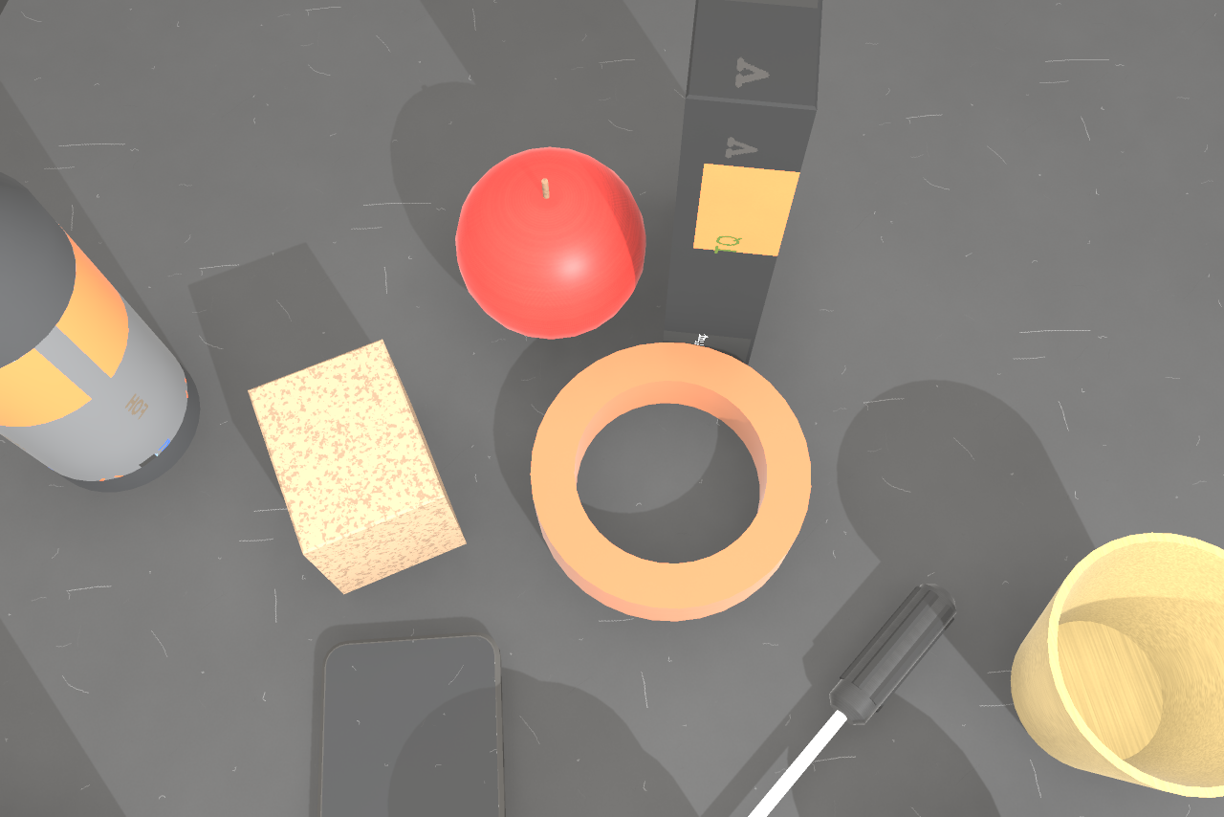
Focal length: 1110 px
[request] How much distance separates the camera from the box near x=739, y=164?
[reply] The estimated depth of the box near x=739, y=164 from the camera is 339 mm.
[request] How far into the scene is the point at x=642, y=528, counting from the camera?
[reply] In this image, the depth of the point at x=642, y=528 is roughly 453 mm.
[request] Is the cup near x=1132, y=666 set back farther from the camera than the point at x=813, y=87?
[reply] Yep.
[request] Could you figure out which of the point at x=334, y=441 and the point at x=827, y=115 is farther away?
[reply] Comparing the point at x=334, y=441 with the point at x=827, y=115, the object at greater depth is the point at x=827, y=115.
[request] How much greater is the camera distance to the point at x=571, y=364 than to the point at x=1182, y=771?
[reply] From the viewpoint, the point at x=571, y=364 is farther than the point at x=1182, y=771 by approximately 106 mm.
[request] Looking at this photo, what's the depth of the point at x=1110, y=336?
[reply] From where the picture was taken, the point at x=1110, y=336 is about 486 mm away.
